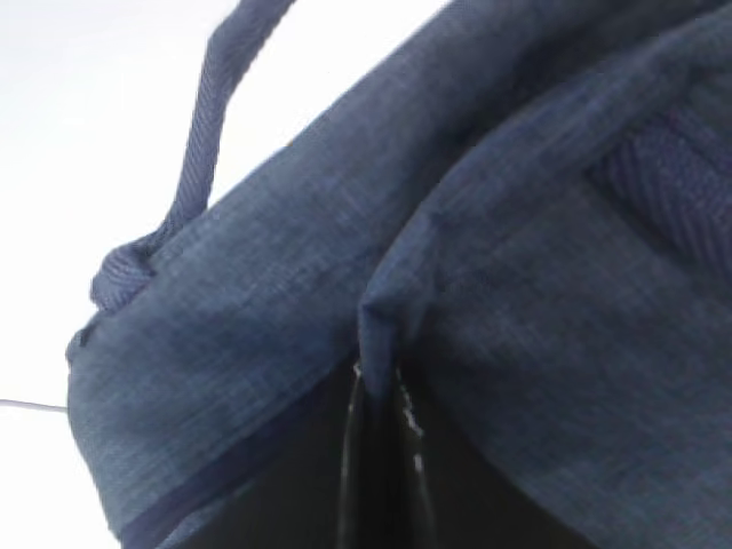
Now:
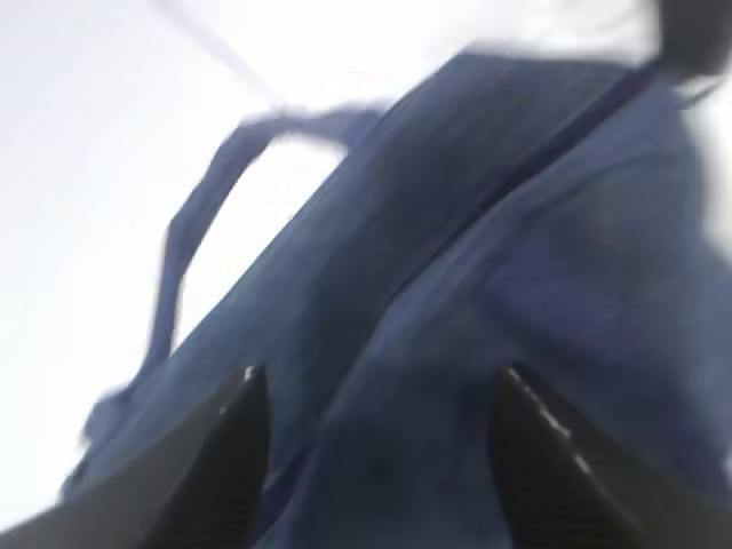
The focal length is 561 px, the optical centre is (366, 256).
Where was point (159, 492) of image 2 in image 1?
on the gripper
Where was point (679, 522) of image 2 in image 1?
on the gripper
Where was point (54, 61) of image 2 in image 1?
out of view
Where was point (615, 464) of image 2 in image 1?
on the gripper
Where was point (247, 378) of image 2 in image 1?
moved
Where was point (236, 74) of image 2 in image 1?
out of view
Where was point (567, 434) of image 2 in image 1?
on the gripper
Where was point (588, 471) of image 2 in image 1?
on the gripper
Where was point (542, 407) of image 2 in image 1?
on the gripper
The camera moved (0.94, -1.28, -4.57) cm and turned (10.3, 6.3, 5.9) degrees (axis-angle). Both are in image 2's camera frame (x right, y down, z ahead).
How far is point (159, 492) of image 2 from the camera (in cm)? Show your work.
In image 1: it moves with the camera, so can't triangulate
Depth by eye ≈ 7.9 cm
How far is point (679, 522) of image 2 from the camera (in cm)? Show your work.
In image 1: it moves with the camera, so can't triangulate
Depth by eye ≈ 6.5 cm
